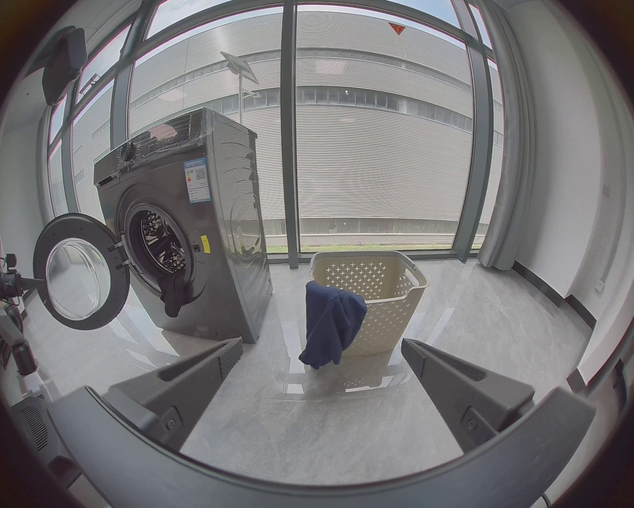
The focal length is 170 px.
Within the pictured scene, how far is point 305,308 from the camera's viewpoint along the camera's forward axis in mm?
882

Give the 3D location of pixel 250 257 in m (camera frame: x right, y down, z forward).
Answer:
(-0.263, 0.017, 0.648)

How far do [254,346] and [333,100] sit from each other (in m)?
1.452

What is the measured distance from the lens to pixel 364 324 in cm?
51.0

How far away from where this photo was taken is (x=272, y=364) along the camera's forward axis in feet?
1.933

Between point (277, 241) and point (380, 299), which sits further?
point (277, 241)

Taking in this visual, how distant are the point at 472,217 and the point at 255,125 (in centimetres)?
179.4

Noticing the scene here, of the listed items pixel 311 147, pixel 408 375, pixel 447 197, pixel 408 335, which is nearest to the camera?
pixel 408 375

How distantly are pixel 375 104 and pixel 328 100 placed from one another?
12.41 inches

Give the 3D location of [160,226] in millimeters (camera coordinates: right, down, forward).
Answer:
(-805, -135, 676)

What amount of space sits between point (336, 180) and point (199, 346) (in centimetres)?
124.5

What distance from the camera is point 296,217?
3.665ft

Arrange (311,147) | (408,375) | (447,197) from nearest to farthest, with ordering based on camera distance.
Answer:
(408,375), (311,147), (447,197)

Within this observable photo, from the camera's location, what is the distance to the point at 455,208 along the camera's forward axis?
123.2cm

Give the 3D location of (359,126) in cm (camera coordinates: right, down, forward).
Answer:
(27.8, -83.3, 96.0)

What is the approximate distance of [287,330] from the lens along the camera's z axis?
75.2 cm

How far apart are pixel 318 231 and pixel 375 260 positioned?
671mm

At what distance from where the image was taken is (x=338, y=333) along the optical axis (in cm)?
45.2

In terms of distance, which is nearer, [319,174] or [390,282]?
[390,282]

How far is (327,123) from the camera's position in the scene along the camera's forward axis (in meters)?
0.949

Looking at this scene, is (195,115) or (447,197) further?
(447,197)

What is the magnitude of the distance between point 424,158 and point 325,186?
78.1cm

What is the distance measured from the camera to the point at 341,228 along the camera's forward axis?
1292 mm
